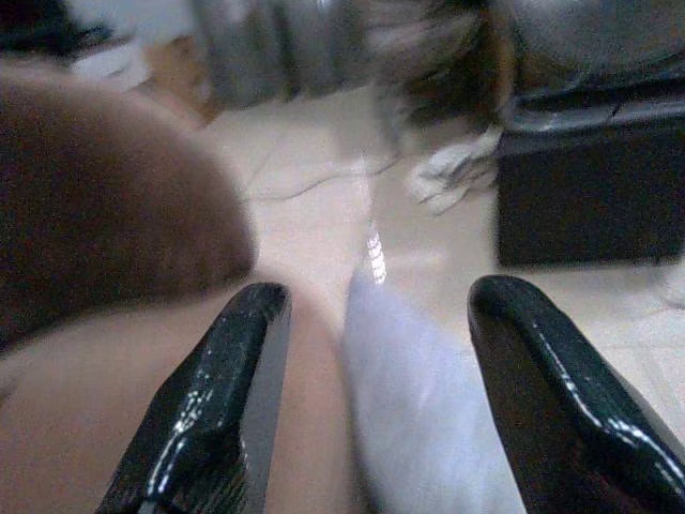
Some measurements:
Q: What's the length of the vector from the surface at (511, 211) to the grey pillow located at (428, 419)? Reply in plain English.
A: Around 66.9cm, point to point.
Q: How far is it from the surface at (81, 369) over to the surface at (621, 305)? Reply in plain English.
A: roughly 93.4cm
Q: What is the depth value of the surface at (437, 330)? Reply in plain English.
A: About 46.8cm from the camera.
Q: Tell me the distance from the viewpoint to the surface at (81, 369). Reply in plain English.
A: 47.9cm from the camera.
